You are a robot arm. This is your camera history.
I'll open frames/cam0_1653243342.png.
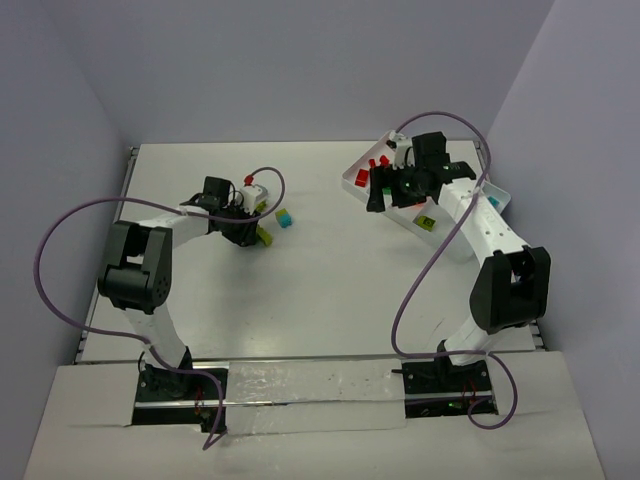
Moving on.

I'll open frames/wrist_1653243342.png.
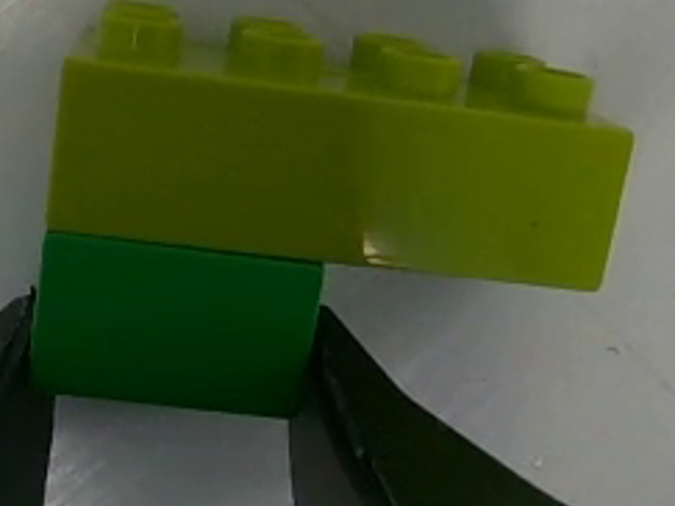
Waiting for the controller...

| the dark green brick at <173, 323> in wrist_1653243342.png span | 3.1 centimetres |
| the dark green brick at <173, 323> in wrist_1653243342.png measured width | 1.9 centimetres |
